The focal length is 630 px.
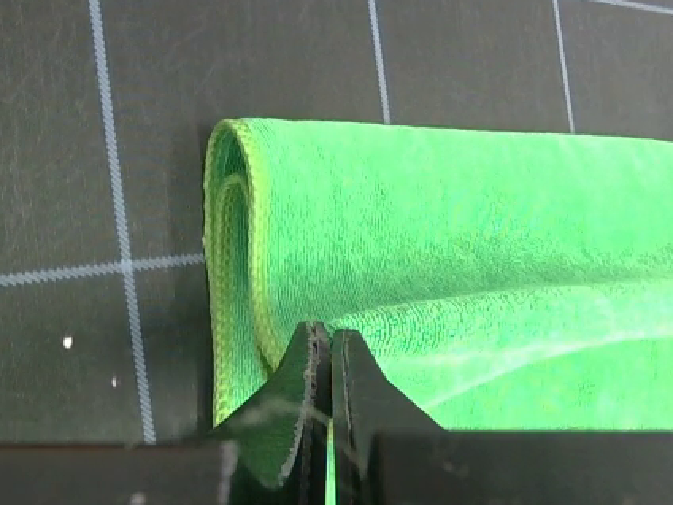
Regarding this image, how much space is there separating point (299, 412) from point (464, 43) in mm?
217

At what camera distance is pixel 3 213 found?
17.4 centimetres

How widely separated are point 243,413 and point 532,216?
179 mm

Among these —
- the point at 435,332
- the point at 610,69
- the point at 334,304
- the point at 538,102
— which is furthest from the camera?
the point at 610,69

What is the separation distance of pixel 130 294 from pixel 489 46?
0.612 ft

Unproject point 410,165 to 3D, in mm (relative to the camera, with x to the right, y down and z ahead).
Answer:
(25, -30, 215)

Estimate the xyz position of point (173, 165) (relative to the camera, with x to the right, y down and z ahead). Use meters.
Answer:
(-0.052, -0.027, 0.200)

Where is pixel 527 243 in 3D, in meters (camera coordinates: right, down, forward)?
(0.074, -0.003, 0.239)

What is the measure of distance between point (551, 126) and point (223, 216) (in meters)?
0.17

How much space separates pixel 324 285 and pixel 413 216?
42 millimetres

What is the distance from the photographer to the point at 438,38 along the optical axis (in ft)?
0.85

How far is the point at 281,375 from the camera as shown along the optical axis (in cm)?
11.0

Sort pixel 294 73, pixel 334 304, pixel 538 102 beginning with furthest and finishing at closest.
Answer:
pixel 538 102 > pixel 294 73 > pixel 334 304

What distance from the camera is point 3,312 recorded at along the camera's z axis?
0.564ft

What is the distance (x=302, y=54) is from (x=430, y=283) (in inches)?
3.71

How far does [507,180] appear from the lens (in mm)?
238

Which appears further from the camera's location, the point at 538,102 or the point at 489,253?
the point at 538,102

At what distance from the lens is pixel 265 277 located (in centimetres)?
18.2

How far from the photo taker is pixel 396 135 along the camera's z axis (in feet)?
0.70

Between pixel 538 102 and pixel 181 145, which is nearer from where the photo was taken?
pixel 181 145

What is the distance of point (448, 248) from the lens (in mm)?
219

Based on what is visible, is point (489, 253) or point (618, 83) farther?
point (618, 83)

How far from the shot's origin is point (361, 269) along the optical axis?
200 mm
